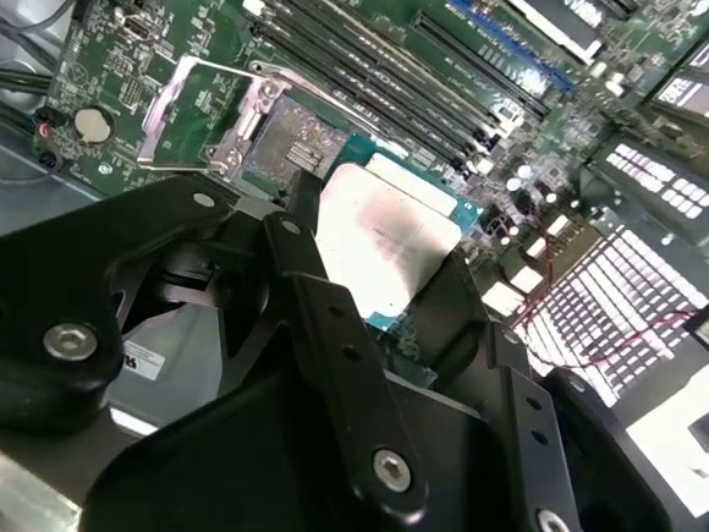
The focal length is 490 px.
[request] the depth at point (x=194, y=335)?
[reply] 26.0 centimetres.
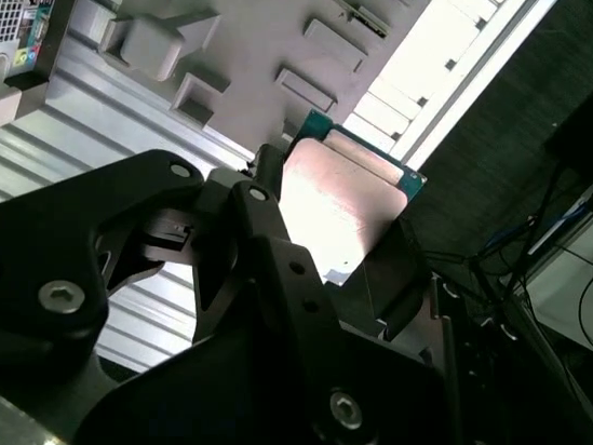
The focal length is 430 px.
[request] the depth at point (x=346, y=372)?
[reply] 6.9 centimetres.
